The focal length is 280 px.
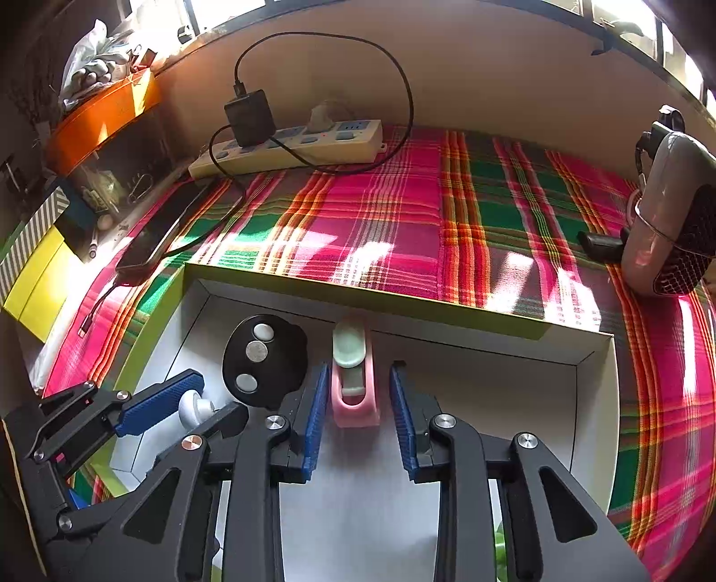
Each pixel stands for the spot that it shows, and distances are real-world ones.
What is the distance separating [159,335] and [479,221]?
0.236m

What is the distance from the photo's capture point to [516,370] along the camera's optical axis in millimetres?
119

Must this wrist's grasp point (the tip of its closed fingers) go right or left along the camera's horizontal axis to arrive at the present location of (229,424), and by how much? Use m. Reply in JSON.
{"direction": "left", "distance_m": 0.058}

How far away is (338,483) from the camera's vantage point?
0.341 feet

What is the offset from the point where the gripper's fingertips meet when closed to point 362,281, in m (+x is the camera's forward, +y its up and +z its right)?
(0.036, 0.048, 0.003)

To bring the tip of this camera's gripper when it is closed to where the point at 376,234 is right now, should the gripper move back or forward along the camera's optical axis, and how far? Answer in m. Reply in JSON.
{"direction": "forward", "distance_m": 0.063}

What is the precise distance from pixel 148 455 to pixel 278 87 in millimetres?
444

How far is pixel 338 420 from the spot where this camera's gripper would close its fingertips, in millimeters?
27

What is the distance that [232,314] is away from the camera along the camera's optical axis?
0.536ft

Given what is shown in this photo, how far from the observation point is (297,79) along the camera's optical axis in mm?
285

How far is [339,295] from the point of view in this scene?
0.415 feet

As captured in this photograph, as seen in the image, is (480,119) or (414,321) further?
(480,119)

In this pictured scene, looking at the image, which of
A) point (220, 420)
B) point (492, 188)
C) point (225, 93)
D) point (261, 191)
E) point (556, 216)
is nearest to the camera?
point (220, 420)

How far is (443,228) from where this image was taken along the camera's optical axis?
188 mm

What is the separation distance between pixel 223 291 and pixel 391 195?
0.152 meters

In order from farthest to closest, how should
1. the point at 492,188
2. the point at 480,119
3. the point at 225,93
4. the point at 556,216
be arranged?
the point at 225,93 → the point at 480,119 → the point at 492,188 → the point at 556,216

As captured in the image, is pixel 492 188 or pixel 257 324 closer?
pixel 257 324

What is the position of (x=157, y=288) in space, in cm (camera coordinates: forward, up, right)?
(19.6, 1.0, -17.4)

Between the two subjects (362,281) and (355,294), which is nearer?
(355,294)

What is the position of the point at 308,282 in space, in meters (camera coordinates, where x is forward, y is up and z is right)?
(0.125, 0.008, -0.022)

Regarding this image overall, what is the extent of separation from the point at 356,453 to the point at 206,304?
5.41 inches

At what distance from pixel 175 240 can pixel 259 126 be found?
16.6 centimetres

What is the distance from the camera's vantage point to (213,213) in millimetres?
250

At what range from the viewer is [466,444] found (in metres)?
0.066

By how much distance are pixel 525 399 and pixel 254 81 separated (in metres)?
0.474

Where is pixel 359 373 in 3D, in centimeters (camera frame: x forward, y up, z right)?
(11.2, -3.1, 0.1)

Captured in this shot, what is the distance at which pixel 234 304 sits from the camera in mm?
167
